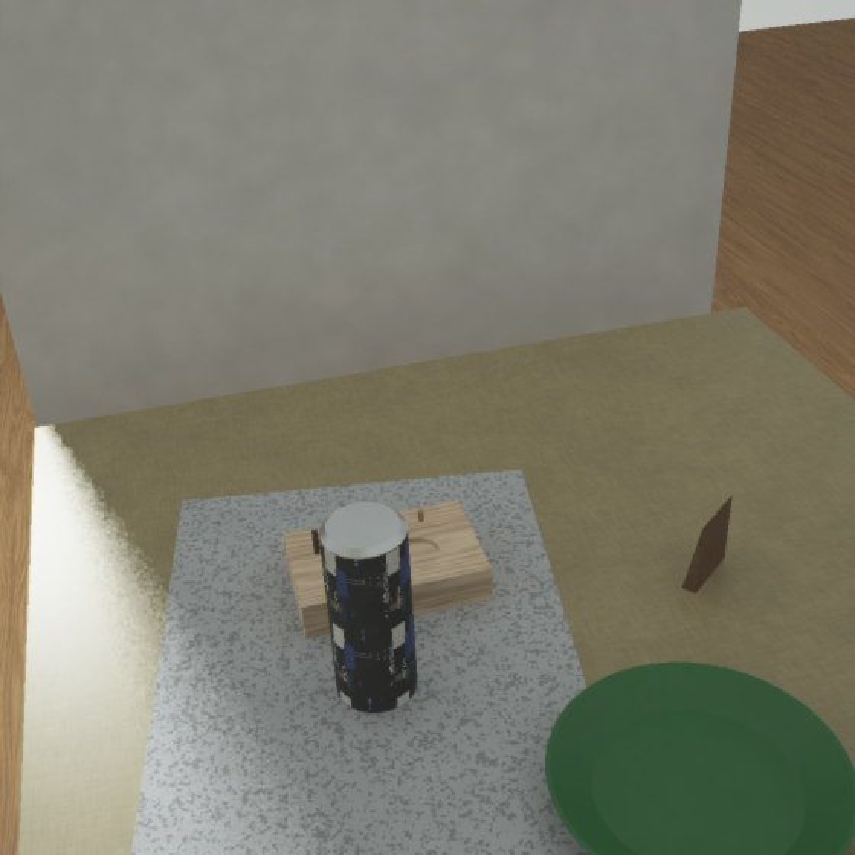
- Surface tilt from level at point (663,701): 31 deg
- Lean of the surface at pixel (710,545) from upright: 0 deg
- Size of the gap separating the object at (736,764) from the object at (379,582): 0.096m
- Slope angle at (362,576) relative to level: 90 deg
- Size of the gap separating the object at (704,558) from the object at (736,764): 0.093m
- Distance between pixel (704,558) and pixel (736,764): 0.170m
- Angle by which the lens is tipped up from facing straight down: 58 deg
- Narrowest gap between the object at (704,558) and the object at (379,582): 0.208m
